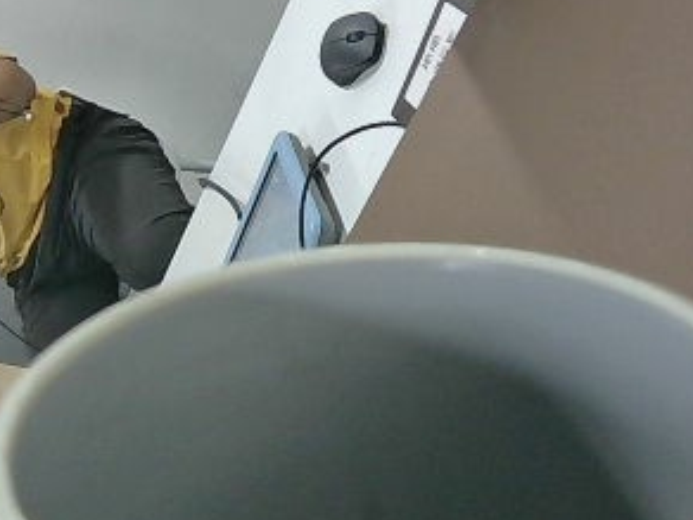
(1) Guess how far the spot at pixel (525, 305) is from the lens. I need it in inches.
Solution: 5.8 in or so.
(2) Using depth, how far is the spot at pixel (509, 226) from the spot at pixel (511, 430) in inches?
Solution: 17.4 in or so.
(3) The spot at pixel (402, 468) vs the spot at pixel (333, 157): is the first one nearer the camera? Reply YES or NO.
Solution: YES
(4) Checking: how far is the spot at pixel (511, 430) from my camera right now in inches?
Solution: It's about 6.0 in away.
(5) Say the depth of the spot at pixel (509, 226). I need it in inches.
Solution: Approximately 23.2 in.
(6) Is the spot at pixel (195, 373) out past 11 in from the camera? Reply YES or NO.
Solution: NO
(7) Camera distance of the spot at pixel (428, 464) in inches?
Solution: About 6.3 in from the camera.
